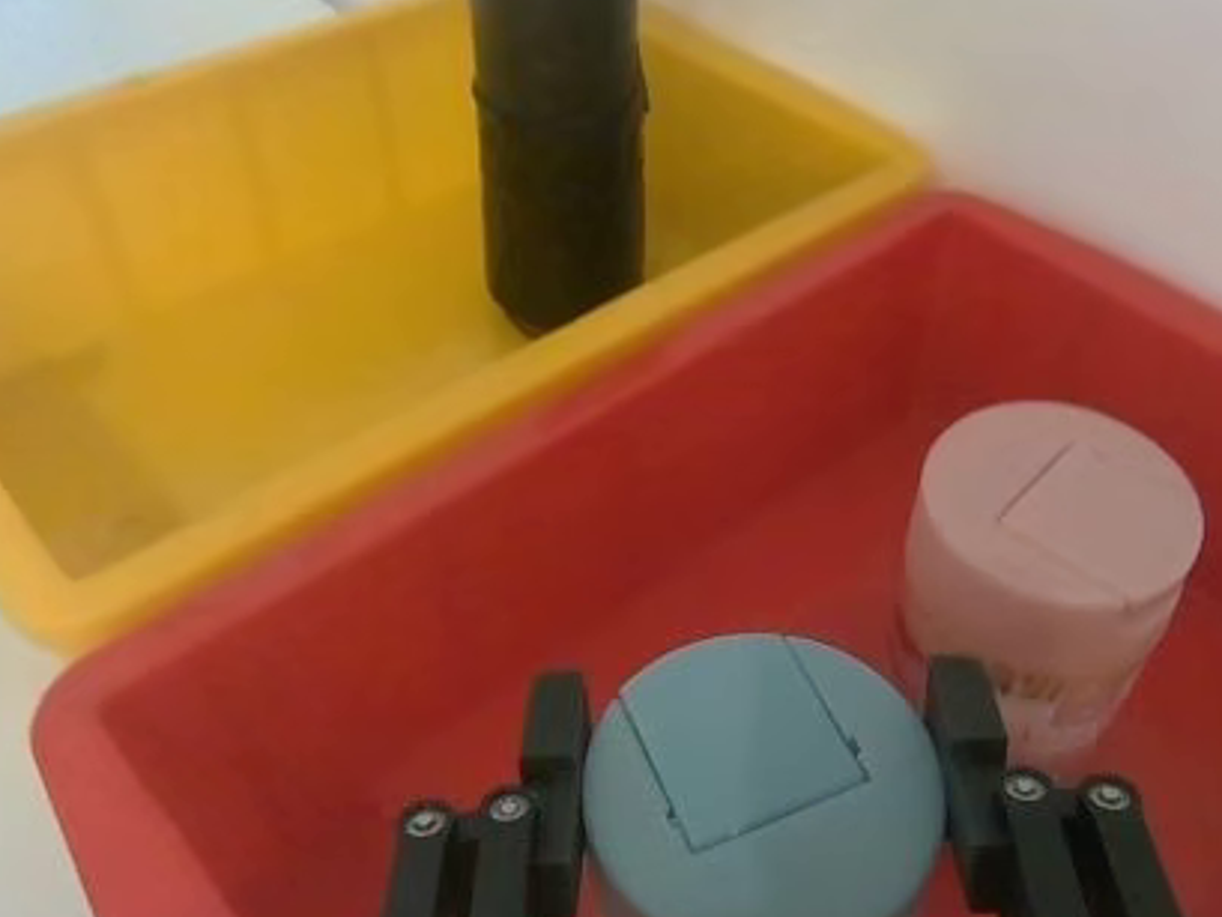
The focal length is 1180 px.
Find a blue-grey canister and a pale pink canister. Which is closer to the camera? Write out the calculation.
Blue-grey canister: pixel (763, 793), depth ≈ 15.9 cm
Pale pink canister: pixel (1047, 551), depth ≈ 19.8 cm
Depths: 15.9 < 19.8
Closer to the camera: blue-grey canister
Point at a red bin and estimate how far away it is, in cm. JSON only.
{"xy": [204, 763], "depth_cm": 20.6}
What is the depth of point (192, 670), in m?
0.20
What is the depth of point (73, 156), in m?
0.32
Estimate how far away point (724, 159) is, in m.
0.36
